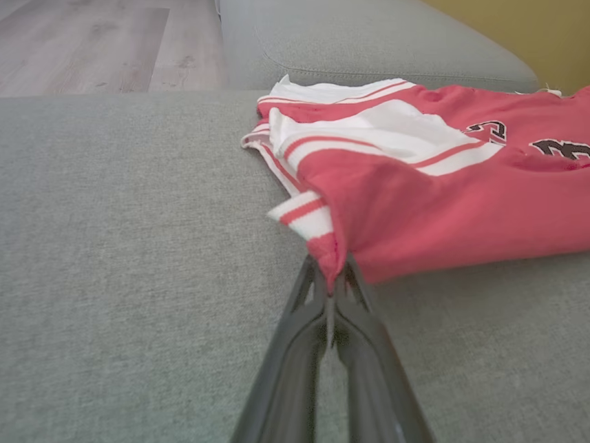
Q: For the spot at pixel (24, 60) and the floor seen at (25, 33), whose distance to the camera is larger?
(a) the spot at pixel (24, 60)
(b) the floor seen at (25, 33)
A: (b) the floor seen at (25, 33)
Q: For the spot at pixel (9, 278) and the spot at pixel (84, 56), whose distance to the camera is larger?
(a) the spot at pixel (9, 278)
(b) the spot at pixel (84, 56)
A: (b) the spot at pixel (84, 56)
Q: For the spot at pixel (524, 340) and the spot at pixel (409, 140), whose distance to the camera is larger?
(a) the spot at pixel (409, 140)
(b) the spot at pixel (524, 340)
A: (a) the spot at pixel (409, 140)
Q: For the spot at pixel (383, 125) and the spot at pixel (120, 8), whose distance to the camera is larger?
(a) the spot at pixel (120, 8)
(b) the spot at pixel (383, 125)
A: (a) the spot at pixel (120, 8)
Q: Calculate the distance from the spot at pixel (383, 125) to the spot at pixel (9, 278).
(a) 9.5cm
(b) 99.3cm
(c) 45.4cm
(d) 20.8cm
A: (d) 20.8cm
